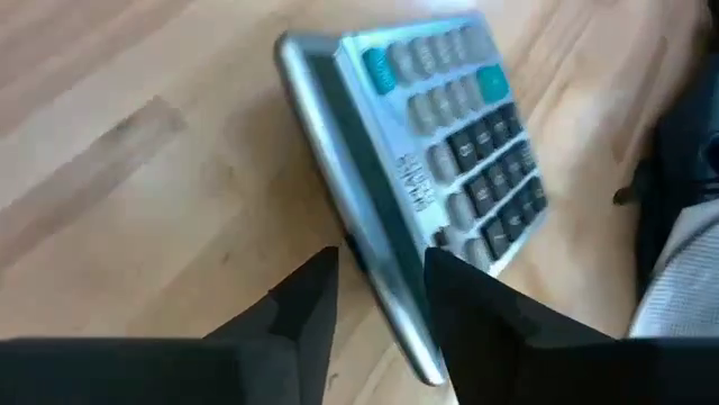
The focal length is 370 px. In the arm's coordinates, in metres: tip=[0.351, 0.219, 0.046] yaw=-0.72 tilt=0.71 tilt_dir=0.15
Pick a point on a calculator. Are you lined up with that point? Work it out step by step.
Calculator: at (400, 91)
Where the gripper would land, going straight down: (393, 264)
Error right in the image ≈ 0.000 m
Error up in the image ≈ 0.053 m
Image right, in the arm's axes = (cos(yaw), sin(yaw)) = (cos(-0.72), sin(-0.72)) = (0.752, -0.659)
Image up, in the arm's axes = (-sin(yaw), cos(yaw)) = (0.659, 0.752)
Move = error right × image right + error up × image up = 0.000 × (0.752, -0.659) + 0.053 × (0.659, 0.752) = (0.035, 0.040) m
Target = tip + move = (0.351, 0.219) + (0.035, 0.040) = (0.386, 0.259) m
Length of the move = √(0.035² + 0.040²) = 0.053 m
Lined up (within 0.02 m)? 0.053 ≥ 0.02, so no
